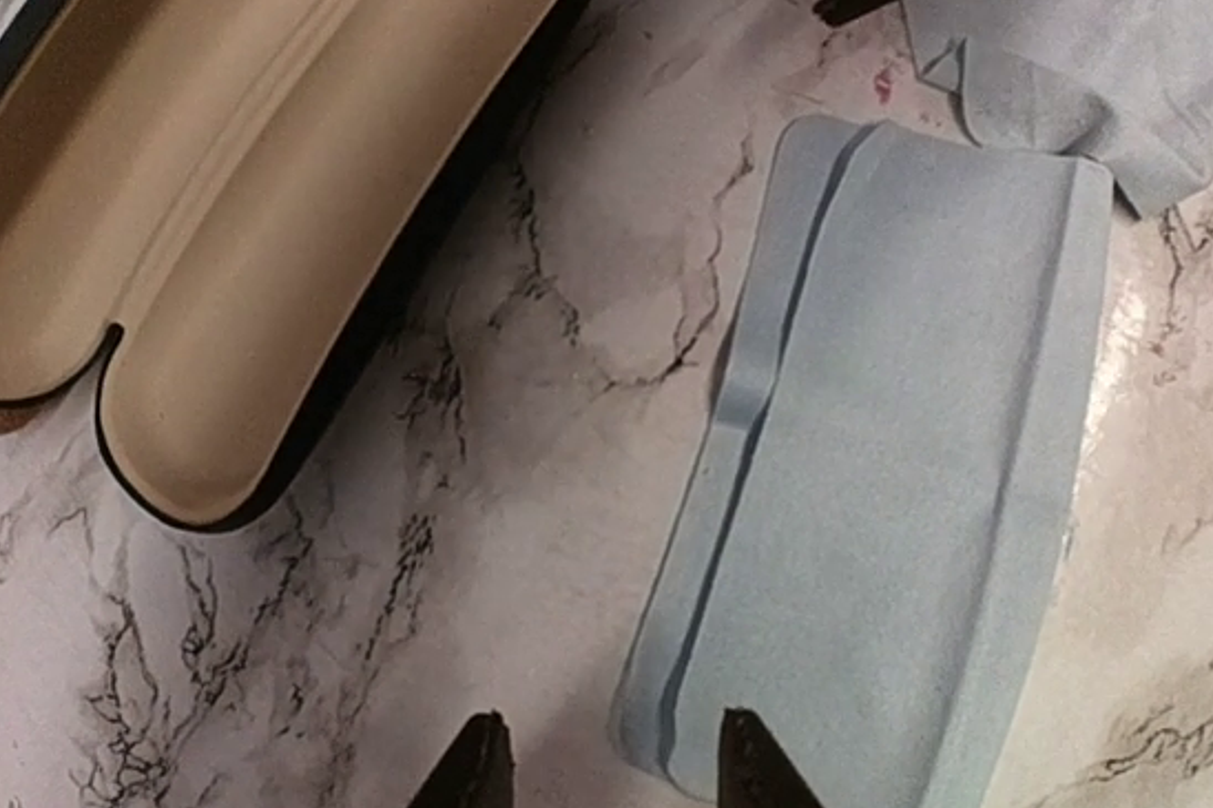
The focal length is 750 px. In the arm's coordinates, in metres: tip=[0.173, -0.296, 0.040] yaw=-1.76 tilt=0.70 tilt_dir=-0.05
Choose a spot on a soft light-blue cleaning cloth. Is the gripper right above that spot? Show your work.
Soft light-blue cleaning cloth: at (855, 578)
Going straight down, the gripper lands at: (637, 698)
Offset right in the image: about 0.040 m
Offset up in the image: about 0.020 m
Image right, in the arm's axes = (cos(yaw), sin(yaw)) = (cos(-1.76), sin(-1.76)) = (-0.188, -0.982)
Image up, in the arm's axes = (-sin(yaw), cos(yaw)) = (0.982, -0.188)
Move = offset right * image right + offset up * image up = 0.040 * (-0.188, -0.982) + 0.020 * (0.982, -0.188) = (0.012, -0.043) m
Target = tip + move = (0.173, -0.296) + (0.012, -0.043) = (0.185, -0.339) m
Distance to move = sqrt(0.012^2 + (-0.043)^2) = 0.045 m
Lined up (within 0.02 m)? 0.045 >= 0.02, so no
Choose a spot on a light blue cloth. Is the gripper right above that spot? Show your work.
Light blue cloth: at (1127, 52)
Going straight down, the gripper lands at: (637, 698)
Offset right in the image: about 0.124 m
Offset up in the image: about 0.133 m
Image right, in the arm's axes = (cos(yaw), sin(yaw)) = (cos(-1.76), sin(-1.76)) = (-0.188, -0.982)
Image up, in the arm's axes = (-sin(yaw), cos(yaw)) = (0.982, -0.188)
Move = offset right * image right + offset up * image up = 0.124 * (-0.188, -0.982) + 0.133 * (0.982, -0.188) = (0.107, -0.147) m
Target = tip + move = (0.173, -0.296) + (0.107, -0.147) = (0.280, -0.443) m
Distance to move = sqrt(0.107^2 + (-0.147)^2) = 0.182 m
Lined up (within 0.02 m)? 0.182 >= 0.02, so no
